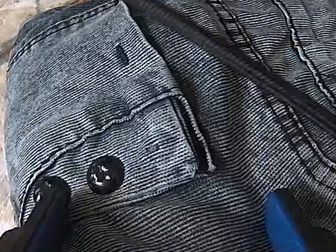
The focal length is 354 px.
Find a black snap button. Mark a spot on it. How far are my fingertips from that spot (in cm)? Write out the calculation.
Where the fingertips would meet: at (164, 196), depth ≈ 13.1 cm
Black snap button: at (104, 176), depth ≈ 12.0 cm
Ahead = object depth − fingertip depth = 12.0 − 13.1 = -1.1 cm
Right of the fingertips ≈ -2.1 cm
Down from the fingertips ≈ -1.0 cm
Distance = √(ahead² + right² + down²) = √((-1.1)² + (-2.1)² + (-1.0)²) = 2.6 cm
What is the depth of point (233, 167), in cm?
12.0
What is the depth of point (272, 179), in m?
0.12
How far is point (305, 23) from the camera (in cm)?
16.8
